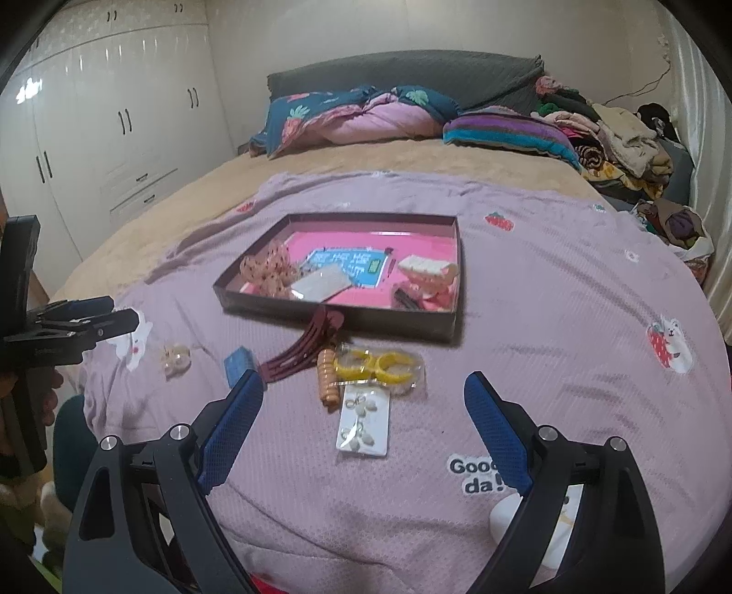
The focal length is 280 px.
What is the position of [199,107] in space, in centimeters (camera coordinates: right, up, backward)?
(-159.4, 186.8, -189.0)

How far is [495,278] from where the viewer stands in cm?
33.7

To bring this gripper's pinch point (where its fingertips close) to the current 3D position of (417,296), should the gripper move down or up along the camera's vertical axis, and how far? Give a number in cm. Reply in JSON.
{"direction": "up", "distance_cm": 4.0}

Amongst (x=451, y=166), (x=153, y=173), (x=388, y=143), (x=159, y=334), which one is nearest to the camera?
(x=159, y=334)

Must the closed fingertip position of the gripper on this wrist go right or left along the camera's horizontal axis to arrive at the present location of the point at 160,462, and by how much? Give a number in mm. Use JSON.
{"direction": "left", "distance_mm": 57}

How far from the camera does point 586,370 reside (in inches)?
8.23

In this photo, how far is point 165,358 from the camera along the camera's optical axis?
0.954 ft

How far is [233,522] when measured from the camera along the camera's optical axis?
162 mm

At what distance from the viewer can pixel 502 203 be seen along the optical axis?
20.23 inches

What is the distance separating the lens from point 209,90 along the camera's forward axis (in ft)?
6.275

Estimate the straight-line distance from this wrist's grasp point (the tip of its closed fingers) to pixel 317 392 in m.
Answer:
0.138

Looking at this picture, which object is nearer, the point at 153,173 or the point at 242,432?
the point at 242,432

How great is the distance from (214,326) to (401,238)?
12.28 inches

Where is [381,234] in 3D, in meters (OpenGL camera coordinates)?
(0.030, 0.109, -0.461)

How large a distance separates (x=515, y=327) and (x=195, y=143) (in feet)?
9.581

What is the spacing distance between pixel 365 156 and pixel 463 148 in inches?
16.20

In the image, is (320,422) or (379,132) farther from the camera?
(379,132)

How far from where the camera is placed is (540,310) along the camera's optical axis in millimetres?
283

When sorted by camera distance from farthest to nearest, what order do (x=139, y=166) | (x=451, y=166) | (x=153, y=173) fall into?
(x=153, y=173), (x=139, y=166), (x=451, y=166)

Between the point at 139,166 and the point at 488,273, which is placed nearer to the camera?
the point at 488,273

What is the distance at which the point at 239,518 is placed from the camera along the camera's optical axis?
0.163 m

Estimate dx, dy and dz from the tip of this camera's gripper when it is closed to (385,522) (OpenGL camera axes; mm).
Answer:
(15, -124, -25)

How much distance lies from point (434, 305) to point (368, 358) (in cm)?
11.3

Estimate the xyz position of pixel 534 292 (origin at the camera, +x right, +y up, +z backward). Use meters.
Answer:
(0.215, 0.009, -0.306)

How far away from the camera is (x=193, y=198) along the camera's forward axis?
37.44 inches

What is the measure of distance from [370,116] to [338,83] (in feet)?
3.123

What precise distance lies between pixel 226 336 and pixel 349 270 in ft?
0.614
